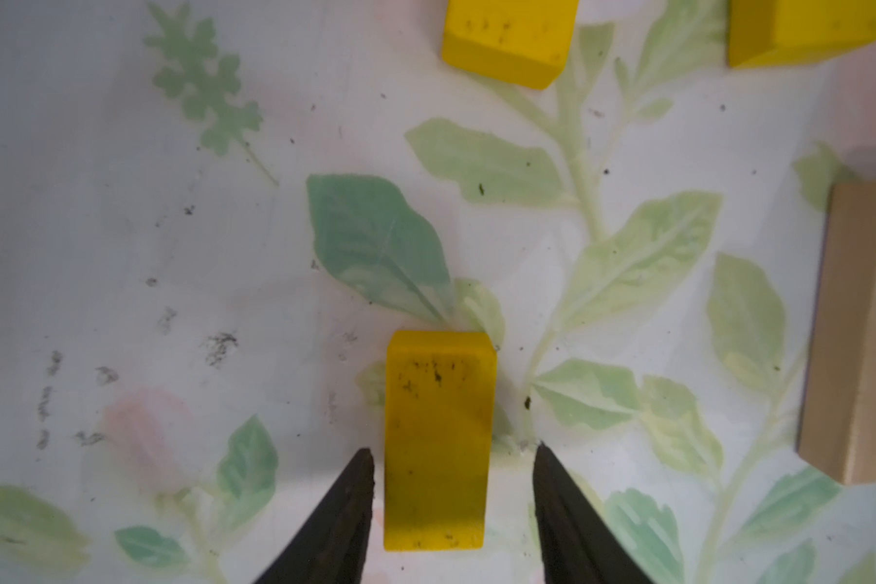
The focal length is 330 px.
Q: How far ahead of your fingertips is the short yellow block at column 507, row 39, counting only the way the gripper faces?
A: Around 27 millimeters forward.
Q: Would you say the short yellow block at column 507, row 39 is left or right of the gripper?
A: I'm going with right.
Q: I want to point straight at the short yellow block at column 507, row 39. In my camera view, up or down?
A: Shift up, then it points at the short yellow block at column 507, row 39.
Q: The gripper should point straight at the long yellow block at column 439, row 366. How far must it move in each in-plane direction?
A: 5 millimeters to the left and 33 millimeters up to line up with the long yellow block at column 439, row 366.
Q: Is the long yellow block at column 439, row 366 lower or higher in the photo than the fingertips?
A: In the photo, the long yellow block at column 439, row 366 appears higher than the fingertips.
